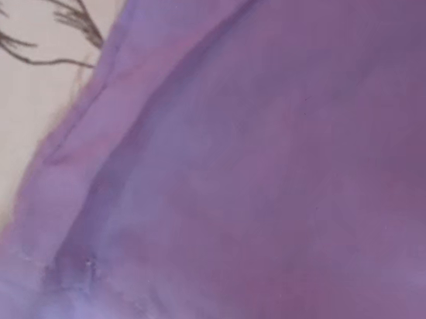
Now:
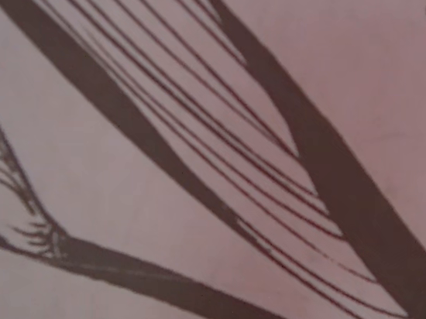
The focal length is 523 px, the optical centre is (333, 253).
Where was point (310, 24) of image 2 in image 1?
out of view
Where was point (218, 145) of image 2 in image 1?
out of view
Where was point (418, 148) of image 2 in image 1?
out of view
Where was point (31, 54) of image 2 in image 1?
out of view
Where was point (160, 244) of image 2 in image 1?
out of view
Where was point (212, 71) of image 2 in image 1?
out of view
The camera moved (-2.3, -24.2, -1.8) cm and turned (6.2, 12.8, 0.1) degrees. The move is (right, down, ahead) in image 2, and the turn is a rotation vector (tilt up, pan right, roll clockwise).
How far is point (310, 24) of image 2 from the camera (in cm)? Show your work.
Match in image 1: out of view, so can't triangulate
Depth by eye ≈ 8.2 cm
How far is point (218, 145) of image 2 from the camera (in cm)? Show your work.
Match in image 1: out of view, so can't triangulate
Depth by eye ≈ 8.3 cm
